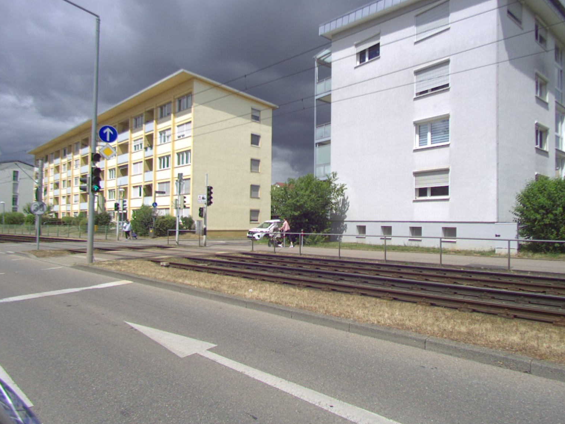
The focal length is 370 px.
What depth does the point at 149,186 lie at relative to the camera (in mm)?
39590

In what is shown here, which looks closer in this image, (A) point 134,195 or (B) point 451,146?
(B) point 451,146

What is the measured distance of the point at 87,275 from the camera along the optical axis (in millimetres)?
10404

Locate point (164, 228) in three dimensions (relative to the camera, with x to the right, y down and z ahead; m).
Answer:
(-9.82, 1.34, 31.16)

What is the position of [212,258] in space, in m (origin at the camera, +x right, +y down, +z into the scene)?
(-2.95, 1.90, 15.71)

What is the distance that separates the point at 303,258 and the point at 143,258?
20.8ft

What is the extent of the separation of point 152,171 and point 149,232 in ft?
43.5

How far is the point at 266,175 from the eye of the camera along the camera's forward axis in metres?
40.3

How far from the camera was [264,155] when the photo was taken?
40077mm

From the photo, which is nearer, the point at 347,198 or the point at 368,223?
the point at 368,223

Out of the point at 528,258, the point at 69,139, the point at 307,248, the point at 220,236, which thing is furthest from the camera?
the point at 69,139

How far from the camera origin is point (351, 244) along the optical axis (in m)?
21.0

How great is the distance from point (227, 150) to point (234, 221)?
6.83 meters

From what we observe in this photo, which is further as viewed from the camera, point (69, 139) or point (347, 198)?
point (69, 139)

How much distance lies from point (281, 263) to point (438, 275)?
5.36m

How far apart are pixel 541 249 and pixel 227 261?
494 inches

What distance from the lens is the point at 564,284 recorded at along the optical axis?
29.6 ft

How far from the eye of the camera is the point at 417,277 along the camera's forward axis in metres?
10.1

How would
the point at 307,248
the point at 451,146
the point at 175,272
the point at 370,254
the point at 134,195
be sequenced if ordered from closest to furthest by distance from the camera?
1. the point at 175,272
2. the point at 370,254
3. the point at 451,146
4. the point at 307,248
5. the point at 134,195

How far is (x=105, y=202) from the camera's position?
161 ft

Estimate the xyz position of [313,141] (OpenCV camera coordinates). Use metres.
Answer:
(2.14, -4.81, 25.66)

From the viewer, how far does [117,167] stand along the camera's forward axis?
152ft

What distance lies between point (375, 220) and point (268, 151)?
21.9 meters
